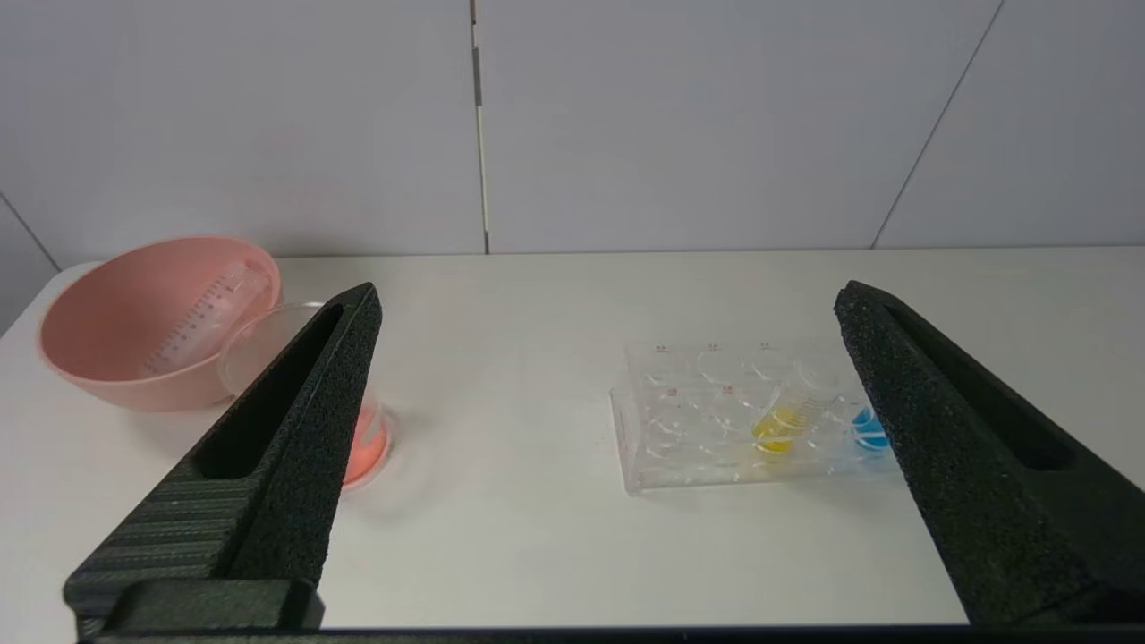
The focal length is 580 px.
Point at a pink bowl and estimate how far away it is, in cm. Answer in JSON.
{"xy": [108, 358], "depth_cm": 41.6}
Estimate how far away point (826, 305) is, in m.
0.539
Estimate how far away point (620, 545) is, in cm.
37.4
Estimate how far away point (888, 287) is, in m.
0.560
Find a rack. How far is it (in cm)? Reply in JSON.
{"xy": [679, 430], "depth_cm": 38.8}
